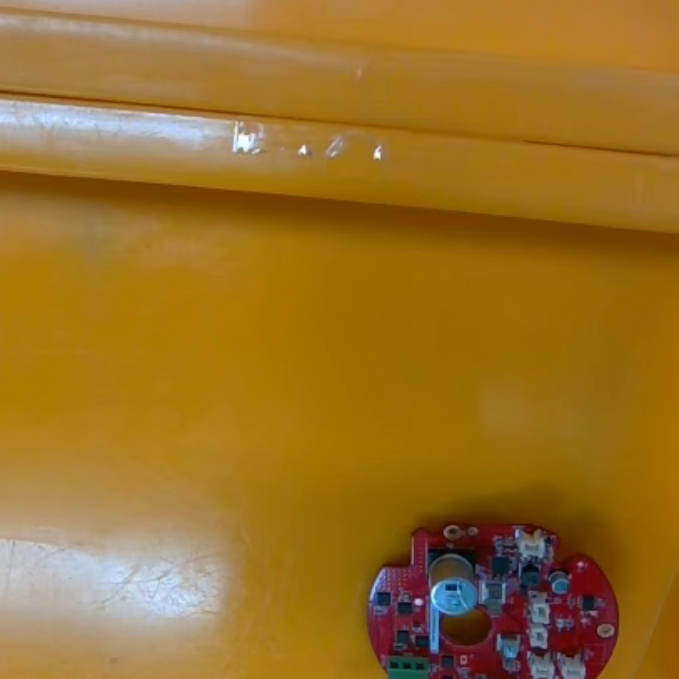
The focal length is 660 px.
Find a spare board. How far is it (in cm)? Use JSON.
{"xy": [487, 618], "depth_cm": 25.0}
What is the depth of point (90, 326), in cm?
21.8
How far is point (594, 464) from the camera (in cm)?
23.3
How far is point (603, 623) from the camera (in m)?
0.244
